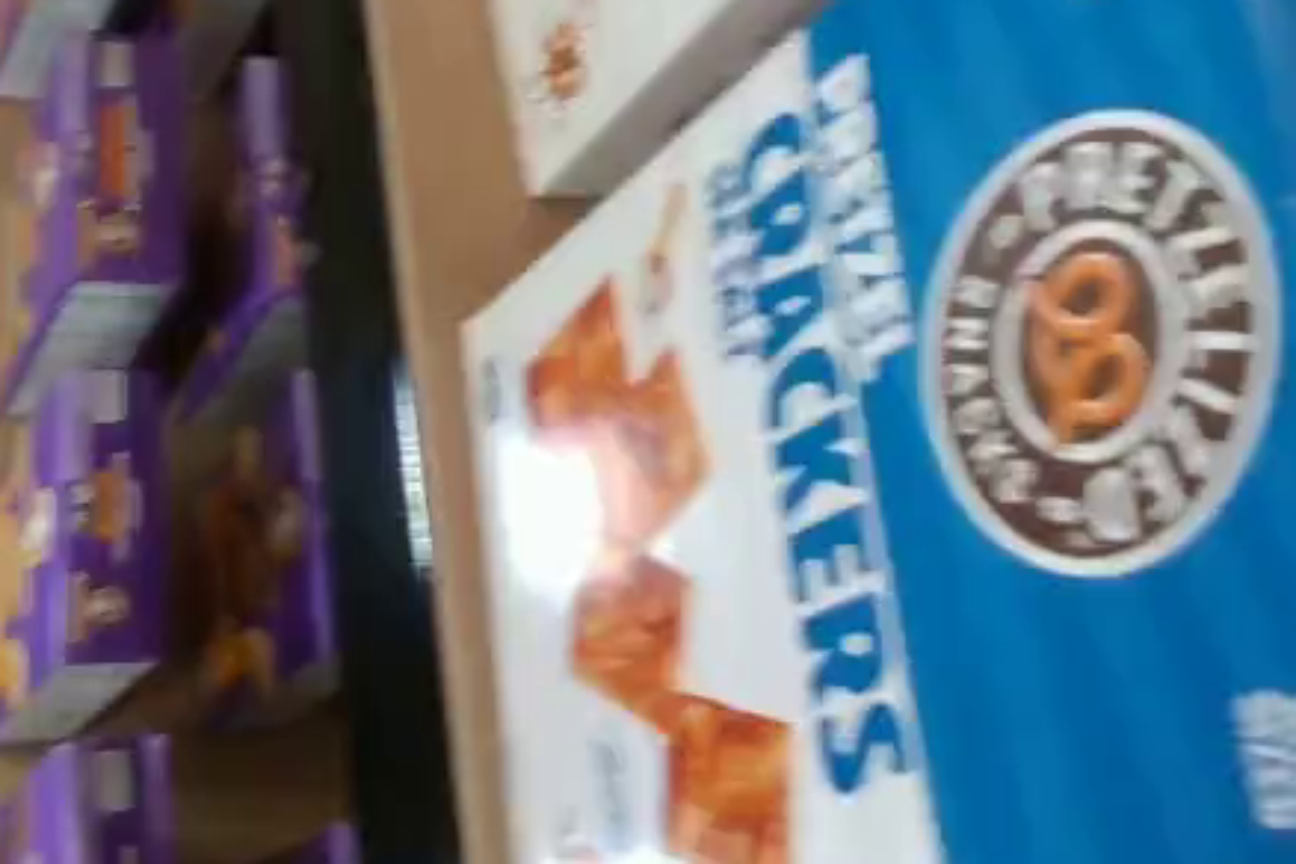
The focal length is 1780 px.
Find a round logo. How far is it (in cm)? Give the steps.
Pixel: (1105, 291)
Edge pixels: (1079, 575), (1123, 113)
Size in the image = √((1123 - 1079)² + (575 - 113)²) = 464 px
True size ≈ 5.7 cm
Depth = focal length × true size / size in the image = 1780 × 5.7 / 464 = 21.9 cm
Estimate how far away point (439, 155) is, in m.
0.415
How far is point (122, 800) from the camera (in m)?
0.774
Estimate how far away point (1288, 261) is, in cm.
19.7
